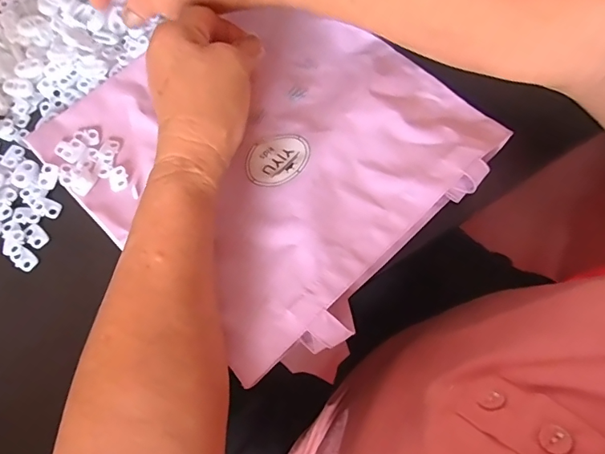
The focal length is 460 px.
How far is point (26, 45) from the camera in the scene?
0.365 meters

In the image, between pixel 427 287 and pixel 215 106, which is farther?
pixel 427 287

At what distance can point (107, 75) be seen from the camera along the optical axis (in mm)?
365

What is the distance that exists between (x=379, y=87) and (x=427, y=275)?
19.6cm

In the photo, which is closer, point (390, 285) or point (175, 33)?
point (175, 33)

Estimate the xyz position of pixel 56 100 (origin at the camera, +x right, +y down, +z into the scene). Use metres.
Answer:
(-0.193, -0.098, 0.358)

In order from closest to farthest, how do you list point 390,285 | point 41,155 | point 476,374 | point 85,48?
point 476,374
point 41,155
point 85,48
point 390,285

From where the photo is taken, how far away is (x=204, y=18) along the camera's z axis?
31.7cm

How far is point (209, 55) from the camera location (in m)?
0.275

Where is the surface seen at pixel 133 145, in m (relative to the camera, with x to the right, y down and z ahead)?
(-0.128, -0.061, 0.345)

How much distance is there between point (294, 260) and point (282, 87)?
5.93 inches

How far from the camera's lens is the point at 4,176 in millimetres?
325

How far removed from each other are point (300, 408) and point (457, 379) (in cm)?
20.8

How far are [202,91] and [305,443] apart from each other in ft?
1.042

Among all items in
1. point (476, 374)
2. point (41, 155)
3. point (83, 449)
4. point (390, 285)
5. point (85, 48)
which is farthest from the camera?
point (390, 285)

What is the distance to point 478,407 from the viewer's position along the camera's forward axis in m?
0.239

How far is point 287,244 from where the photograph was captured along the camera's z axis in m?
0.299

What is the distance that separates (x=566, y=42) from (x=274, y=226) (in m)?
0.199

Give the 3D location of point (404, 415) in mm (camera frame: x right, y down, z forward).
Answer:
(60, 113, 270)

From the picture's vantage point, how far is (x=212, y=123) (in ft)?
0.885

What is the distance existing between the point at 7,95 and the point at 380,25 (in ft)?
0.924

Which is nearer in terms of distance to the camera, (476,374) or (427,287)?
(476,374)

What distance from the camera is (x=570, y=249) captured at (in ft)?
4.256
